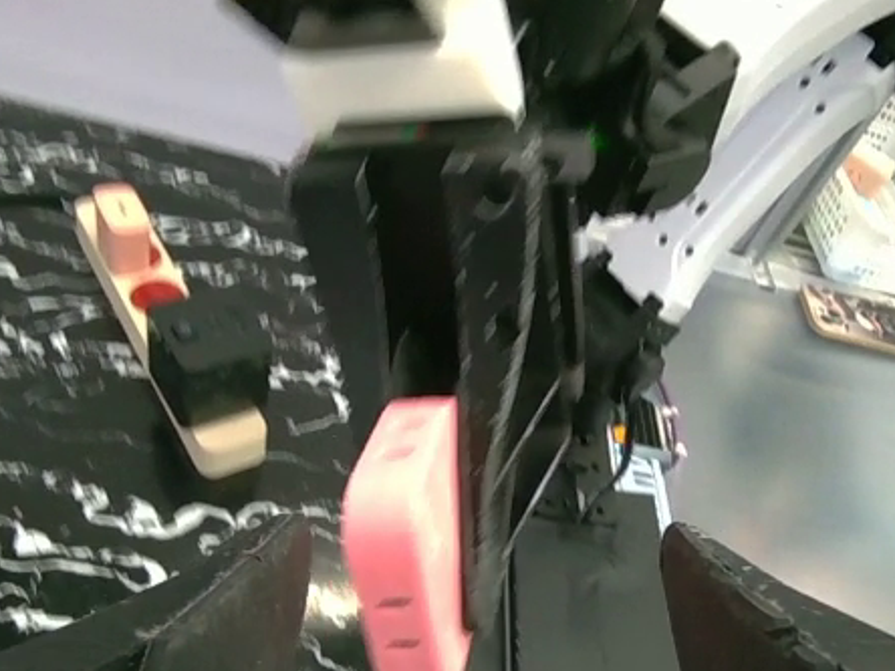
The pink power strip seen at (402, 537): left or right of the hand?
left
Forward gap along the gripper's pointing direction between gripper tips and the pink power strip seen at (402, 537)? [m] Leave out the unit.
0.010
